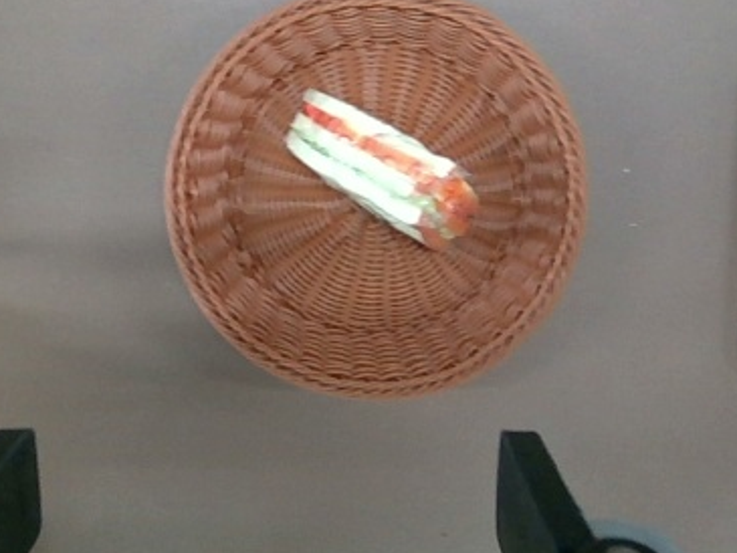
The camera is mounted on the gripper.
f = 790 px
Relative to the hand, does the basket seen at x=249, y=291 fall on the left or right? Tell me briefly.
From what I can see, left.
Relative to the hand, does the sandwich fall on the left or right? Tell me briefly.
From what I can see, right.
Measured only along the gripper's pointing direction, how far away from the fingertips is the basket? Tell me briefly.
0.415m.
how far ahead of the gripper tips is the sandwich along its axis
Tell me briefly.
Around 0.337m forward.
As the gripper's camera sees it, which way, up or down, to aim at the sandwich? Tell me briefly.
Up in the wrist-cam view.
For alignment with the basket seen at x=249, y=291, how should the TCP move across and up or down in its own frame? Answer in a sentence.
It's 0.048m left and 0.092m down in the gripper's frame.
